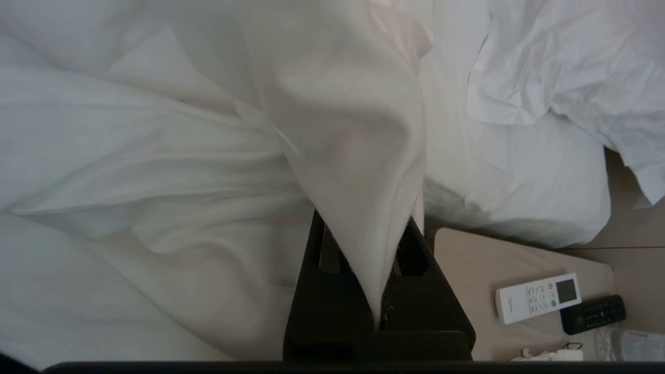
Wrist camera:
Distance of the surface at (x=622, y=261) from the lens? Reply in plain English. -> The depth of the surface at (x=622, y=261) is 65.3 cm.
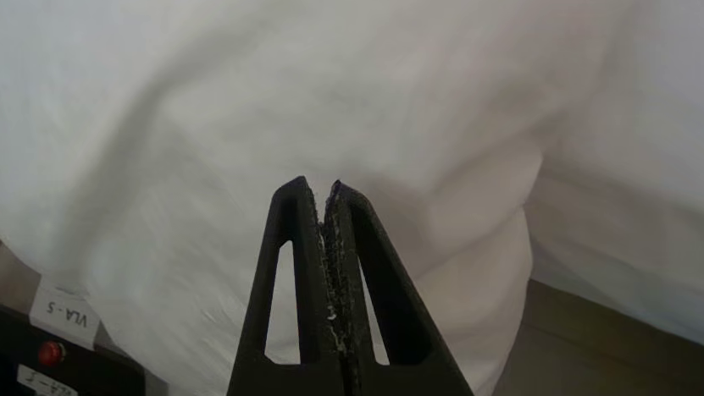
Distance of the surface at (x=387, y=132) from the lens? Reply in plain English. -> The depth of the surface at (x=387, y=132) is 14.0 cm.
